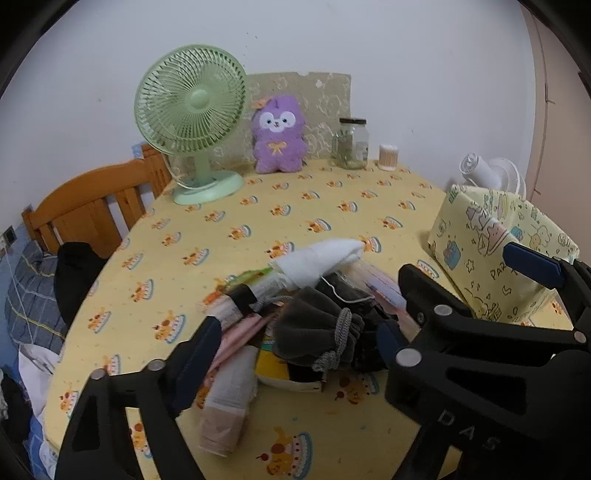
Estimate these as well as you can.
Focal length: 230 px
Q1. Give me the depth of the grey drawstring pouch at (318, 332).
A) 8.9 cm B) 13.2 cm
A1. B)

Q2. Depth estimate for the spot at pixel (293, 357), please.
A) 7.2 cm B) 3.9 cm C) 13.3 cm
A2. C)

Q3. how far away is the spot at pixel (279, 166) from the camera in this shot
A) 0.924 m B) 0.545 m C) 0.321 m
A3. B)

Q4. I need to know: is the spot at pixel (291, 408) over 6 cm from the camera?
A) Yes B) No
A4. A)

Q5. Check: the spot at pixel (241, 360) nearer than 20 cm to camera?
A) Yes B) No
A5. A)

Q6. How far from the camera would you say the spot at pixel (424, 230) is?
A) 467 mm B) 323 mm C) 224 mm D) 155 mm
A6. B)

